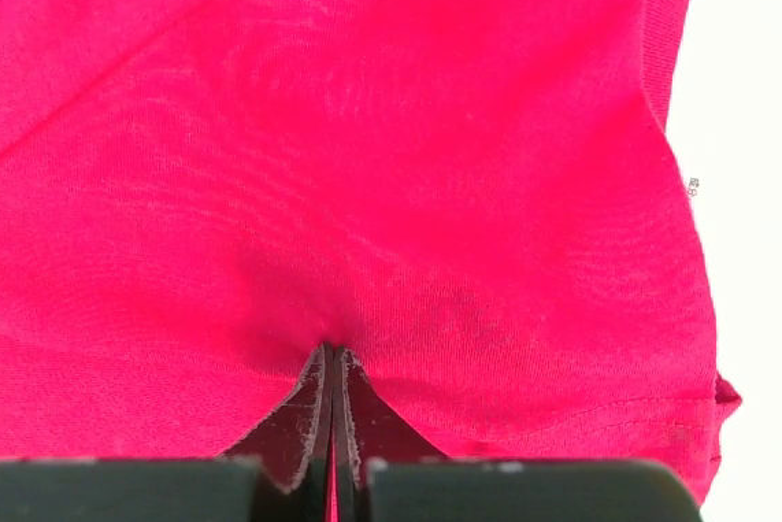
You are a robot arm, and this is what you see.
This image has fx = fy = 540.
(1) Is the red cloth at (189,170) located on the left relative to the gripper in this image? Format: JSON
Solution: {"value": true}
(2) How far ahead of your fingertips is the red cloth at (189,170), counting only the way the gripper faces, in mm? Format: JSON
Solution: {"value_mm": 31}
